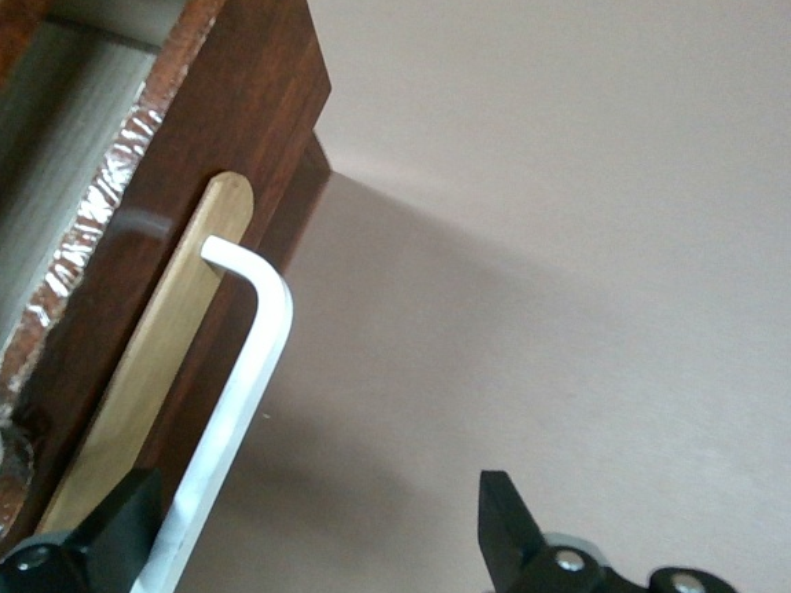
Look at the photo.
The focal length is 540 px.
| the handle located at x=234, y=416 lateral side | Left. |
